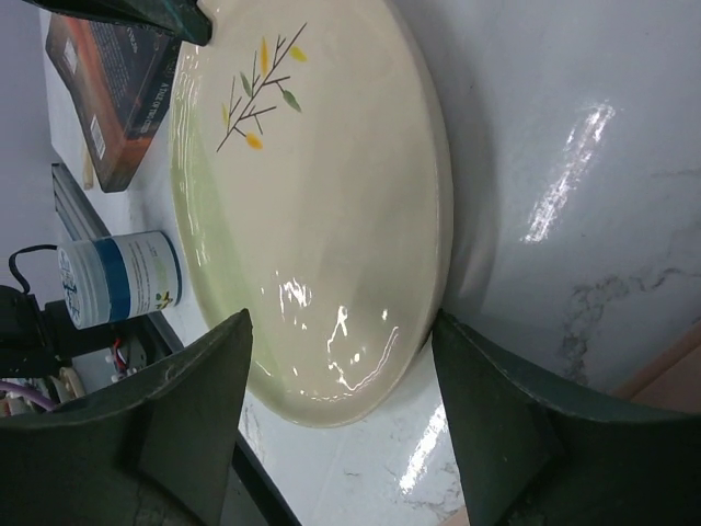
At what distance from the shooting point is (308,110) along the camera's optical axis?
0.172 meters

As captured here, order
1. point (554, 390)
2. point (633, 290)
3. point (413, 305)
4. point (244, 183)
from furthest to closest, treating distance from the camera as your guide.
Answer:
1. point (244, 183)
2. point (413, 305)
3. point (633, 290)
4. point (554, 390)

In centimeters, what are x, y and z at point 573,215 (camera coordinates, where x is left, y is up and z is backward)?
(-6.0, 1.3, -11.4)

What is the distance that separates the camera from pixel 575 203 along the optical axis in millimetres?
113

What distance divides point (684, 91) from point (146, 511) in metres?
0.135

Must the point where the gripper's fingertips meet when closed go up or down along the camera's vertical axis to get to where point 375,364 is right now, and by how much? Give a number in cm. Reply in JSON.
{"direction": "down", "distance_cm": 1.9}

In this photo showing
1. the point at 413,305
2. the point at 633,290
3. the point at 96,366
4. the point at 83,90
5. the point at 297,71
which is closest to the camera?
the point at 633,290

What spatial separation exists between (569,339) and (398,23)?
10.8cm

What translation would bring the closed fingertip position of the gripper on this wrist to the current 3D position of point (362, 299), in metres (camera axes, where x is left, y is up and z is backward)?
(-0.007, 0.007, -0.021)

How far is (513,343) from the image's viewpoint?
0.439 feet

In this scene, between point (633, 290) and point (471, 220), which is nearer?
point (633, 290)

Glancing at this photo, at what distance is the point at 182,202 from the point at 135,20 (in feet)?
0.329

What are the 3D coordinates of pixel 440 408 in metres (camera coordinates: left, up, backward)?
(-0.035, -0.054, -0.161)

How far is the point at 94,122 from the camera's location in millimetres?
356

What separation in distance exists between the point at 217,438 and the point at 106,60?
30.8 cm

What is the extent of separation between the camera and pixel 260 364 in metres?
0.239

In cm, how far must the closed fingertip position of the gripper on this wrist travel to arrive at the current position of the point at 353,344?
3.3

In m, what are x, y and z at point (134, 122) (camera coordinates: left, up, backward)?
(0.149, 0.098, -0.295)

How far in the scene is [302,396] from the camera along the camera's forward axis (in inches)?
8.34

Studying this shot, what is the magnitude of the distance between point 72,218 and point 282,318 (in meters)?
0.523

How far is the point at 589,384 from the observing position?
11.8 centimetres

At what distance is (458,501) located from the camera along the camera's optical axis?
0.162 m

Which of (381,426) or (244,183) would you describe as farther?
(244,183)

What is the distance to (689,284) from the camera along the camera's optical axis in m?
0.098

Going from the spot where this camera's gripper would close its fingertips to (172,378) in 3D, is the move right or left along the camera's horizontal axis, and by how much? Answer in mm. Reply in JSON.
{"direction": "left", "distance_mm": 35}

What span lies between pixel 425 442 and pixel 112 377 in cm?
49.9
